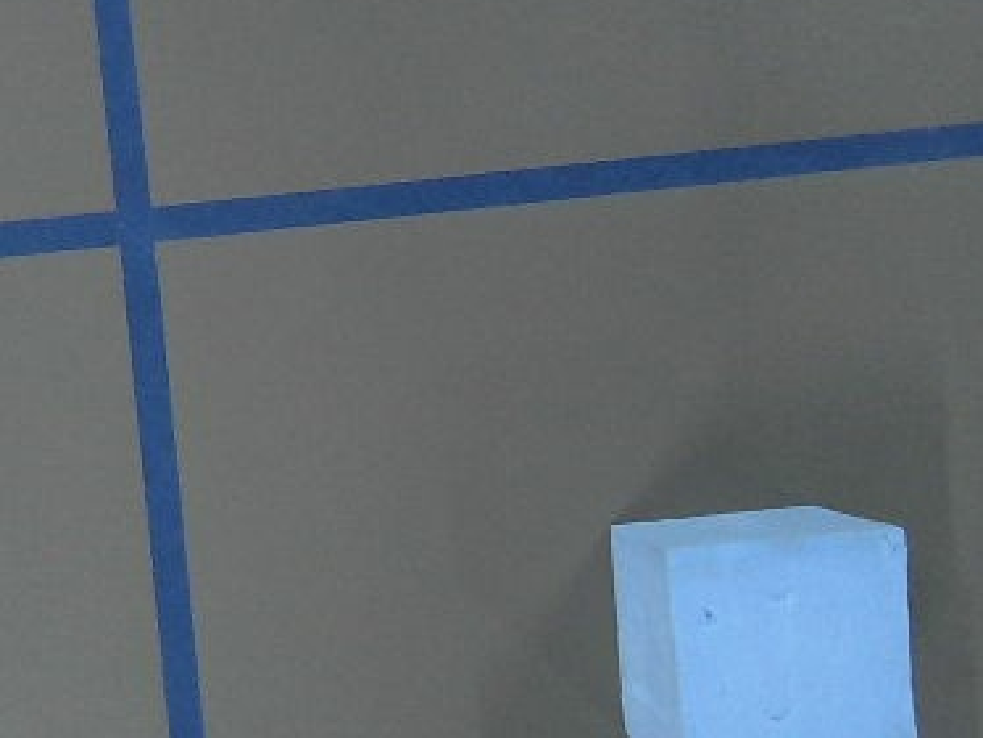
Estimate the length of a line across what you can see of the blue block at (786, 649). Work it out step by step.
True span ≈ 7.6 cm
Endpoints: (620, 661), (906, 641)
Span in pixels = √((906 − 620)² + (661 − 641)²) = 287 px
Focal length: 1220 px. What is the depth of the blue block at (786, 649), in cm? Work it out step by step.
Depth = focal length × true span / span in pixels = 1220 × 7.6 / 287 = 32.3 cm
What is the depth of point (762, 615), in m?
0.298
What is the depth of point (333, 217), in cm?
35.2
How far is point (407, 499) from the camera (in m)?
0.355
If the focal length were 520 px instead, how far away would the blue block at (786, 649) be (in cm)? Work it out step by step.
Depth = focal length × true span / span in pixels = 520 × 7.6 / 287 = 13.8 cm
